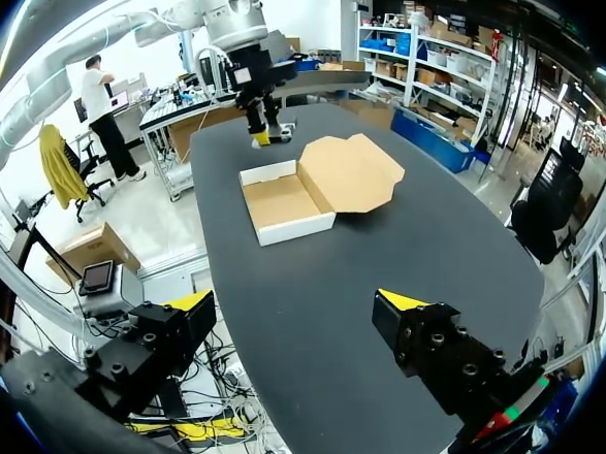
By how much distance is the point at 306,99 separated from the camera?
8.744 ft

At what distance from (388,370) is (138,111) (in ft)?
12.508

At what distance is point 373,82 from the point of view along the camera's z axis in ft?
10.358

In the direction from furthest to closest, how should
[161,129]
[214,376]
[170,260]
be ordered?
[161,129] > [170,260] > [214,376]

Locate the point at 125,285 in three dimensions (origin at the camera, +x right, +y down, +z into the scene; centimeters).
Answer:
(-88.1, 30.3, 78.7)

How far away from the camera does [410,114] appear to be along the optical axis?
90.05 inches

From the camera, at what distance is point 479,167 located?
1865 mm

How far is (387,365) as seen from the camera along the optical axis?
0.804ft

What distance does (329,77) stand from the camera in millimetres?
1900

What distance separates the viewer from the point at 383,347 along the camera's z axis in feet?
0.870

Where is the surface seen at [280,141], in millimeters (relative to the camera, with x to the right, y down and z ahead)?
(-43, -165, 397)

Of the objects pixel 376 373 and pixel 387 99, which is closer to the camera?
pixel 376 373

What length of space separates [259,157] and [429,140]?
2.306 m

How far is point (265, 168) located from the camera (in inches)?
19.71

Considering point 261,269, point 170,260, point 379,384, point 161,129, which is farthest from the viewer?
point 161,129

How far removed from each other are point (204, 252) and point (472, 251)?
1333 millimetres

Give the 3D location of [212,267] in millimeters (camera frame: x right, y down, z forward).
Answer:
(-160, 73, 356)

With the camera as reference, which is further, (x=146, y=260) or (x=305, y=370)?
(x=146, y=260)

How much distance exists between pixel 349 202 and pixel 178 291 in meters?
1.054

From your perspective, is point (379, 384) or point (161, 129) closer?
point (379, 384)

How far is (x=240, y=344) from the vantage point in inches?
10.65

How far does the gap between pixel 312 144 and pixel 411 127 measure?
237.0cm

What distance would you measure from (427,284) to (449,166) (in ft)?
7.446
